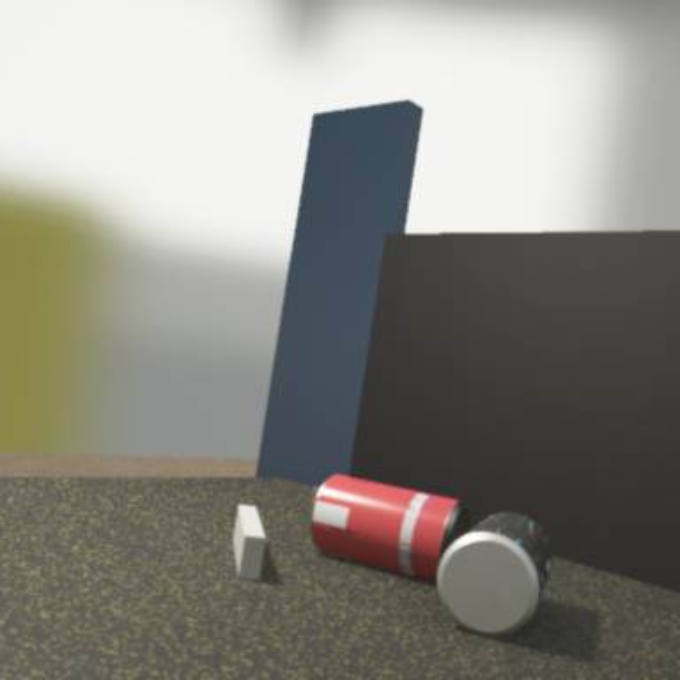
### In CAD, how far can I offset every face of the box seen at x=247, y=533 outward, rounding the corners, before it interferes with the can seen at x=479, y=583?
125 millimetres

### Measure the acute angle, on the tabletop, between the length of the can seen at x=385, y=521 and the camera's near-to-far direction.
63 deg

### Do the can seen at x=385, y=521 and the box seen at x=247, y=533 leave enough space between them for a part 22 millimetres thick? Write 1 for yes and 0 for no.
1

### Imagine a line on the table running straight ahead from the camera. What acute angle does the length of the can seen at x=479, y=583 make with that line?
20 deg

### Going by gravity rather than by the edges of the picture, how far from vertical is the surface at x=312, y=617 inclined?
90 deg

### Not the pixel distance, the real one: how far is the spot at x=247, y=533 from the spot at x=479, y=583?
167 millimetres

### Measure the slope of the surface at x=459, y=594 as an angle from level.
90 deg

